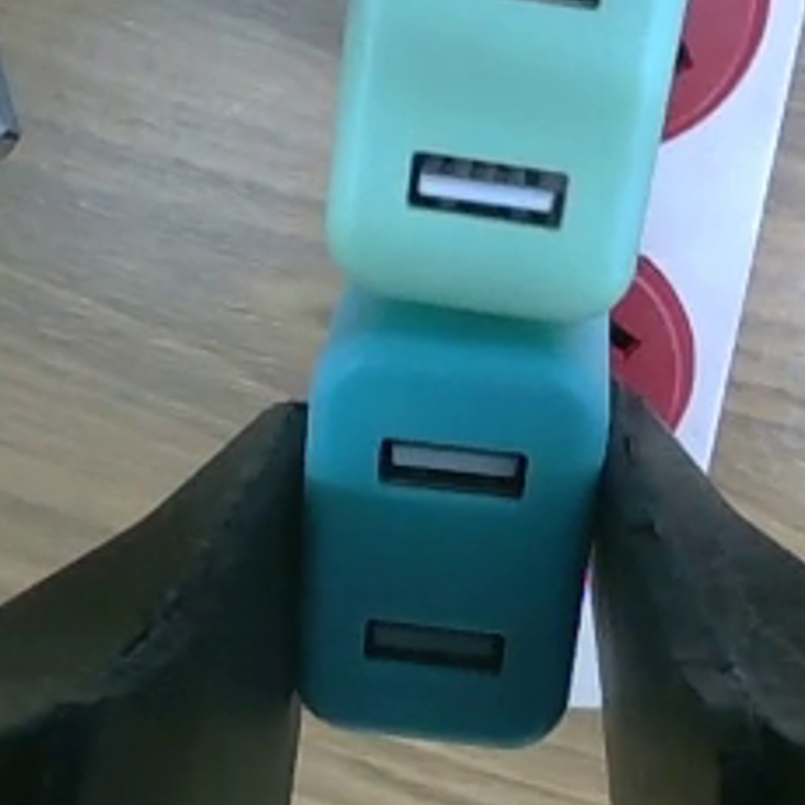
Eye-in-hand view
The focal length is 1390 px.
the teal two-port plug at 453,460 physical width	0.025 metres
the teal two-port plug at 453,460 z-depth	0.119 metres
